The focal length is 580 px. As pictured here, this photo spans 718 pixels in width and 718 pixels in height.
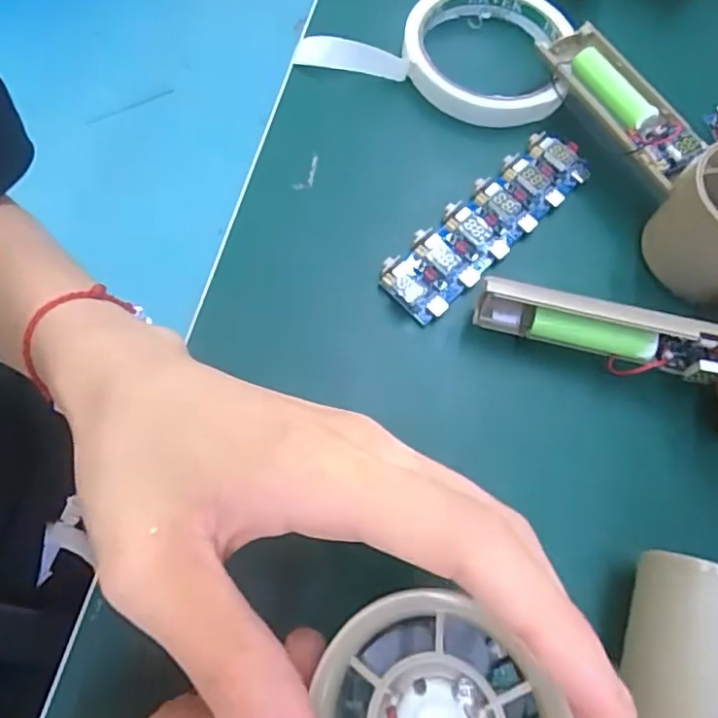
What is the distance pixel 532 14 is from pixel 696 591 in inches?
11.53

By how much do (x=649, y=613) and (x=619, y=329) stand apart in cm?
10.1

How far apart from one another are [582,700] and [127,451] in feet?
0.386

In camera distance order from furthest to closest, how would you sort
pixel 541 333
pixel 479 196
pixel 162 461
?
pixel 479 196 > pixel 541 333 > pixel 162 461

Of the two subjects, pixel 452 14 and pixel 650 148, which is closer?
pixel 650 148

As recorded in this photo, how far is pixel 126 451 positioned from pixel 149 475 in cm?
1.0

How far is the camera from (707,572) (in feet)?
0.624

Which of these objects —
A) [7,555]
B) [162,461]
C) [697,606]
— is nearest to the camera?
[162,461]

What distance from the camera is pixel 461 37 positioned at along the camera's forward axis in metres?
0.323

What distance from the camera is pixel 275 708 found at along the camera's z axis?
13.1 centimetres

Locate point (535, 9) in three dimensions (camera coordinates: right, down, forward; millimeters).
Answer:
(99, -198, 308)

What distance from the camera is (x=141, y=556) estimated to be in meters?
0.145

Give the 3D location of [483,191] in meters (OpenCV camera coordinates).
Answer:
(0.061, -0.083, 0.277)

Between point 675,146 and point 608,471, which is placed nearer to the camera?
point 675,146

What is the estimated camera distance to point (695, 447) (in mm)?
264

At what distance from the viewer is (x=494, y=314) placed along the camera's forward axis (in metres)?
0.258

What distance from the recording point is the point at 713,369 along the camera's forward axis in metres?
0.234

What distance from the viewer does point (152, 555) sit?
0.144 metres

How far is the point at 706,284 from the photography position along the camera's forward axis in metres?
0.258

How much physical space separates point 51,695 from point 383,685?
0.134 m

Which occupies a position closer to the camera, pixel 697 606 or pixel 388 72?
pixel 697 606

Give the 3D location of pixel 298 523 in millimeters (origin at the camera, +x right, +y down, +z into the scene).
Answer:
(-14, 37, 139)

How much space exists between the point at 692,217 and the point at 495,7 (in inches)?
6.64
